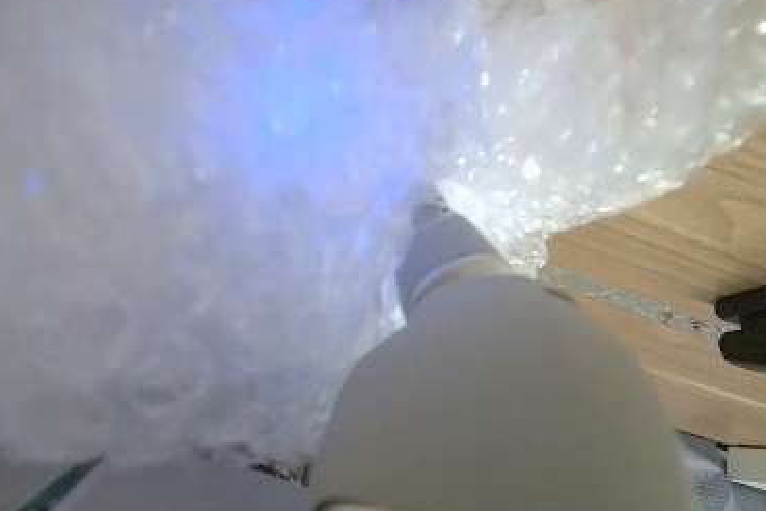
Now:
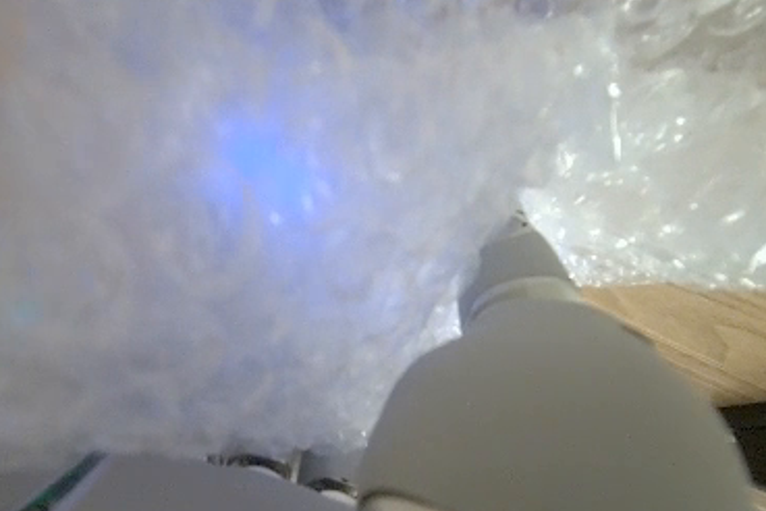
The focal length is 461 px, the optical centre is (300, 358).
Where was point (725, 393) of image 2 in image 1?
[729, 279]
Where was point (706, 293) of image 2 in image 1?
[713, 165]
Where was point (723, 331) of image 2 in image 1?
[729, 206]
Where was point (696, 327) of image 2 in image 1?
[702, 206]
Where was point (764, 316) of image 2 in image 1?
out of view
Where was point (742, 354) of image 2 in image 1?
[748, 231]
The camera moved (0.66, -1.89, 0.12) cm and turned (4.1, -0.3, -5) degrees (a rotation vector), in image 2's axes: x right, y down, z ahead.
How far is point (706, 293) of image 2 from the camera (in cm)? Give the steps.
In image 1: (713, 165)
Lens distortion: small, but non-square pixels can throw off triangulation
Estimated depth ≈ 18.3 cm
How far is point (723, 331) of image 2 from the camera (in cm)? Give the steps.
In image 1: (729, 206)
Lens distortion: small, but non-square pixels can throw off triangulation
Estimated depth ≈ 20.1 cm
